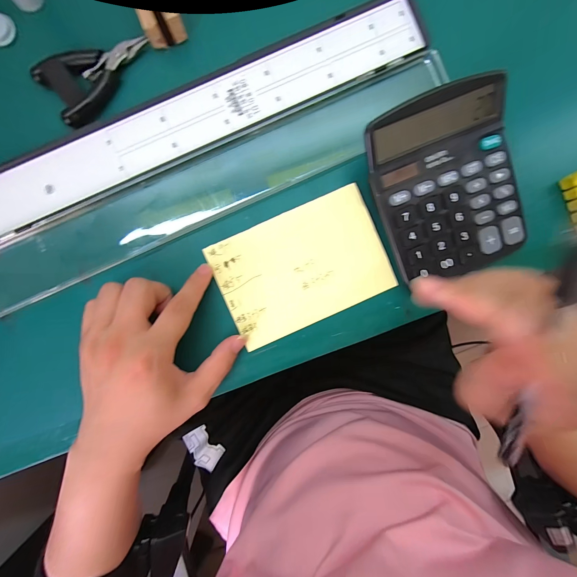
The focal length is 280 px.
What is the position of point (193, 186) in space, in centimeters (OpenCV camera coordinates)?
(-8.5, -9.2, 24.9)

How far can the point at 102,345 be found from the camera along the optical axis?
202 millimetres

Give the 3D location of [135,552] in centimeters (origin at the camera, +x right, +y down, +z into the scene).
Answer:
(-13.3, 22.9, 24.1)

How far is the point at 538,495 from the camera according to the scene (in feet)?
0.813

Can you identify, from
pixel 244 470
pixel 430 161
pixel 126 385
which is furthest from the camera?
pixel 244 470

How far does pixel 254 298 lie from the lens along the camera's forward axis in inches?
9.99

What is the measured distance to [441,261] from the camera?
24.1cm

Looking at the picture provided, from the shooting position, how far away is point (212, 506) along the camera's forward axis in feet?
1.335

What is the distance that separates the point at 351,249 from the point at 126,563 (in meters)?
0.329

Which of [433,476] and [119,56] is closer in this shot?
[119,56]

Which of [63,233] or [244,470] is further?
[244,470]

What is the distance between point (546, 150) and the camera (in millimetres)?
592

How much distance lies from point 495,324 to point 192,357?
0.214 m

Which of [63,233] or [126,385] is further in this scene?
[63,233]

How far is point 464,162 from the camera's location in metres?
0.229

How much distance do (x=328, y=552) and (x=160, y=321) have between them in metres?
0.232

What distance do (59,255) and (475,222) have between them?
0.363 meters

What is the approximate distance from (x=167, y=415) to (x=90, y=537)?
0.112 m

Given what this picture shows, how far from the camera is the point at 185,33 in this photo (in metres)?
0.243

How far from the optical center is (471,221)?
0.777 feet

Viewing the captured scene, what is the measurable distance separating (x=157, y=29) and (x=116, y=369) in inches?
10.67

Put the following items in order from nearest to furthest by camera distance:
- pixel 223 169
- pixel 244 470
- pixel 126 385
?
pixel 126 385 < pixel 223 169 < pixel 244 470

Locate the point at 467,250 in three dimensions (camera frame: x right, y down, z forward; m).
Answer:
(0.155, -0.033, 0.240)
